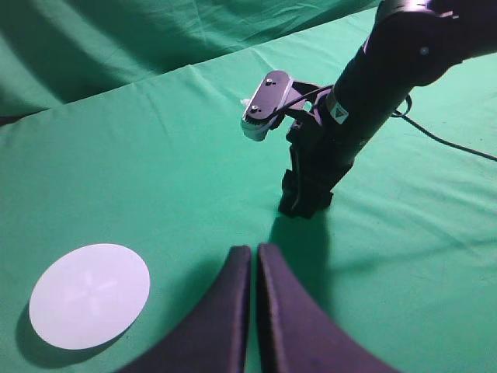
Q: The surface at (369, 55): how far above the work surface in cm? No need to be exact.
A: 21 cm
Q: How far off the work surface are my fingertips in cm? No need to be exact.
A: 25 cm
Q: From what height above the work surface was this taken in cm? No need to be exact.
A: 36 cm
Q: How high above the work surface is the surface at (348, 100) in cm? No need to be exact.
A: 17 cm
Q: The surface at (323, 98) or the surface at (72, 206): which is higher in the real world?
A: the surface at (323, 98)
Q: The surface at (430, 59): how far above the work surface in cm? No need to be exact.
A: 22 cm
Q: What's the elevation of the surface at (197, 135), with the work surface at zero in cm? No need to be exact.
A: 0 cm
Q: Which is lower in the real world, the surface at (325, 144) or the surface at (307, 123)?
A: the surface at (325, 144)
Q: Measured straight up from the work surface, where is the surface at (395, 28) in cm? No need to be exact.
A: 24 cm
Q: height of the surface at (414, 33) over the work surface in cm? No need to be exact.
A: 24 cm
